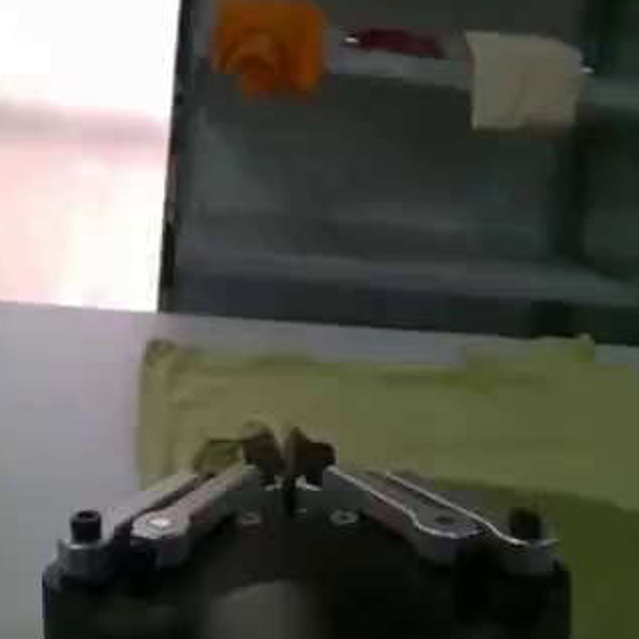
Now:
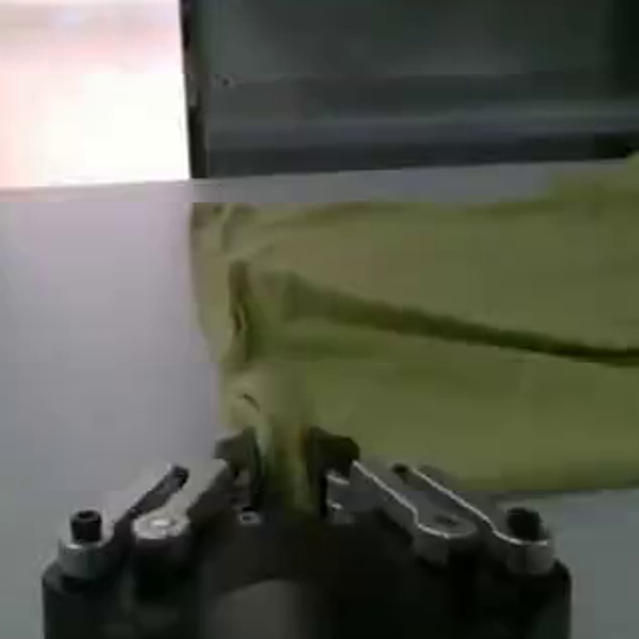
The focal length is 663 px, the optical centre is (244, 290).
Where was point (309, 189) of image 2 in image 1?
[258, 336]
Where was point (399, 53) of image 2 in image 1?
[363, 202]
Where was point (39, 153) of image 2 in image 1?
[16, 245]
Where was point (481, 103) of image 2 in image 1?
[430, 258]
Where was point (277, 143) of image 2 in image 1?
[241, 272]
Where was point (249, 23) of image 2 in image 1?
[230, 158]
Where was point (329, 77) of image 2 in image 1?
[298, 214]
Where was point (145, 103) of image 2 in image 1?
[125, 213]
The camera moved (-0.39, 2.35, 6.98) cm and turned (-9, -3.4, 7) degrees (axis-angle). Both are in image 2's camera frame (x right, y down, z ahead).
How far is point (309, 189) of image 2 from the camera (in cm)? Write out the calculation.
Match in image 1: (258, 336)
Lens distortion: small
With the camera's turn undone = (258, 336) rotated by (9, 3.4, -7) degrees = (297, 227)
Shift in y = 227 - 189 = 38 px
Pixels from centre = 227 - 290 = -63 px
Depth = (focal length · move down - pixels from centre · move ahead) / shift = (663 · 2.35 - (-63) · 6.98) / 38 = (1558.05 - (-439.74)) / 38 = 1997.79 / 38 = 52.6 cm
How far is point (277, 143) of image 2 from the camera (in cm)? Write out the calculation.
Match in image 1: (241, 272)
Lens distortion: small
With the camera's turn undone = (241, 272) rotated by (9, 3.4, -7) degrees = (272, 165)
Shift in y = 165 - 143 = 22 px
Pixels from centre = 165 - 290 = -125 px
Depth = (focal length · move down - pixels from centre · move ahead) / shift = (663 · 2.35 - (-125) · 6.98) / 22 = (1558.05 - (-872.5)) / 22 = 2430.55 / 22 = 110.5 cm
